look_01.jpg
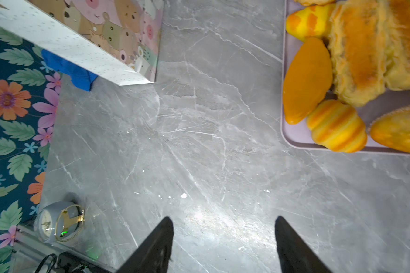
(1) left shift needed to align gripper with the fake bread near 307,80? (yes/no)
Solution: No
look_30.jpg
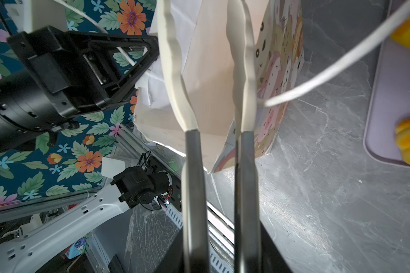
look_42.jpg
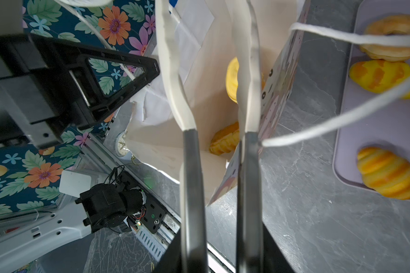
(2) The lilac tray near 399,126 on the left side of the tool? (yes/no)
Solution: No
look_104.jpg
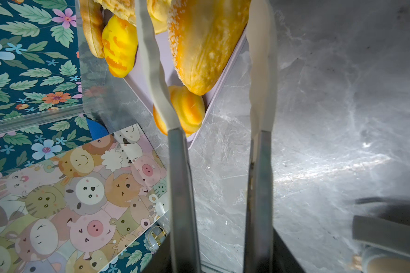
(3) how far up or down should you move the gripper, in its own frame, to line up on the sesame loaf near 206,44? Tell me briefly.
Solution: Around 92 mm up, I think.
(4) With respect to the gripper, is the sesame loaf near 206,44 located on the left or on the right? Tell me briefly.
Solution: The sesame loaf near 206,44? left.
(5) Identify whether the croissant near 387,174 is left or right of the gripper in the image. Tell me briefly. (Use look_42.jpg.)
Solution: Right, that's it.
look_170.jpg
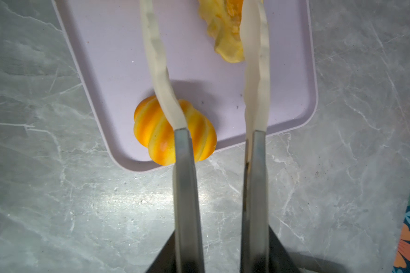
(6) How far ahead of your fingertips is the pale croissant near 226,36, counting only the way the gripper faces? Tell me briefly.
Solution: Close to 111 mm.
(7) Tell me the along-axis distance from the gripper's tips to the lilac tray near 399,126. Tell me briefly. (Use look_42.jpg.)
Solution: Close to 210 mm.
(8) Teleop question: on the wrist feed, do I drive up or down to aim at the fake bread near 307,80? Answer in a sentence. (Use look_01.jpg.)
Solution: The gripper should go up.
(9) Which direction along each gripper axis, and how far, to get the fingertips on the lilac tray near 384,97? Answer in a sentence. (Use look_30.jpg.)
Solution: The fingertips need to go 292 mm to the right, 18 mm up and 213 mm forward.
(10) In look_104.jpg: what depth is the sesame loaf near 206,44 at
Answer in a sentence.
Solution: The camera is 123 mm from the sesame loaf near 206,44.
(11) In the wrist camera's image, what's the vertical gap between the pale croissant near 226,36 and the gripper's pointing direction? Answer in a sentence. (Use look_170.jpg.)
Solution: Jog 99 mm up.
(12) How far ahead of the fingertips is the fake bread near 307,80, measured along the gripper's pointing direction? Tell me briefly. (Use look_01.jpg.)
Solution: 189 mm from the fingertips.
